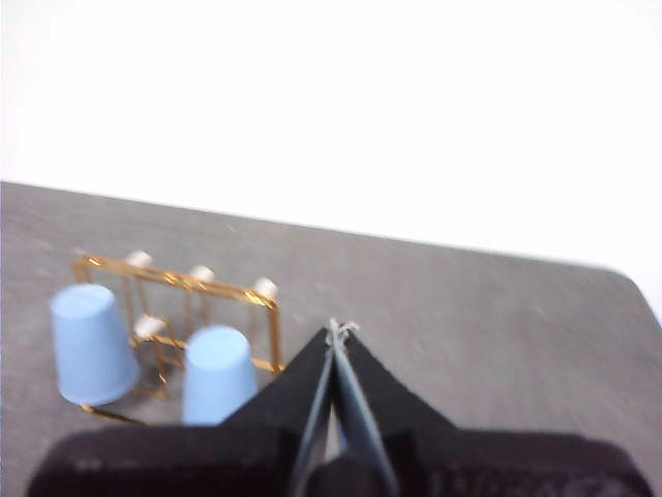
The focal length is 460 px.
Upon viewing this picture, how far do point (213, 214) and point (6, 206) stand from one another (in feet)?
1.25

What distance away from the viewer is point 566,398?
59.9 centimetres

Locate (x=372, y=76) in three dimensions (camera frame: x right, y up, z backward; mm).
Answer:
(54, 276, -756)

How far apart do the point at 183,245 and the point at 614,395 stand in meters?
0.69

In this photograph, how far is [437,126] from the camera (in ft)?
2.58

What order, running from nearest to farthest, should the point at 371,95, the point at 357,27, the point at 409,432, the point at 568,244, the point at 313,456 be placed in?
the point at 409,432 → the point at 313,456 → the point at 357,27 → the point at 371,95 → the point at 568,244

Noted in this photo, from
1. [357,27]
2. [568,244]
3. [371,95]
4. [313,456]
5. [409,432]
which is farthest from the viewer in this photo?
[568,244]

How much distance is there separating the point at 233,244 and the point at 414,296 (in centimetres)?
33.3

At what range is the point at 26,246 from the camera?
0.78m

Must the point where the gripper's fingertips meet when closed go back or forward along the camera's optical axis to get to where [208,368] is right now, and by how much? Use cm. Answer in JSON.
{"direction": "forward", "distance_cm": 28.2}

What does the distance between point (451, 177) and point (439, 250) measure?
0.448 ft

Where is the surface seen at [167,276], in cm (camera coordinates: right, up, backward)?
(-17.8, -3.1, -48.3)

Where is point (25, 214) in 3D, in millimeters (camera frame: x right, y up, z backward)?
(-578, 59, -862)

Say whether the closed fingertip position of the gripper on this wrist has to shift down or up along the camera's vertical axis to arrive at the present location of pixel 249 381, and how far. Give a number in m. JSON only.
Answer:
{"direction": "down", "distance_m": 0.103}

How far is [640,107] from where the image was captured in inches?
28.46

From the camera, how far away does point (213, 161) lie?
0.88 metres

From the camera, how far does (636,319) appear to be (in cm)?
74.2

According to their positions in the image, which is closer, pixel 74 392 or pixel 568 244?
pixel 74 392

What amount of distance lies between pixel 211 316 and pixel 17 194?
21.49 inches

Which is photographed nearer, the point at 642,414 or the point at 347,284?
the point at 642,414

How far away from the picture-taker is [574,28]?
0.68m

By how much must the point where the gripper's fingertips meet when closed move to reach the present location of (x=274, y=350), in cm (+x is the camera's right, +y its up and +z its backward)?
(-7.0, -8.6, -37.0)

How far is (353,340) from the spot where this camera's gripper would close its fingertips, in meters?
0.01

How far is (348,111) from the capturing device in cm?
79.2

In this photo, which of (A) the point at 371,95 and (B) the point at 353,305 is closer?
(B) the point at 353,305

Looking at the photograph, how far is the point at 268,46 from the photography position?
0.75 metres

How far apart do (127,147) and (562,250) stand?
0.84m
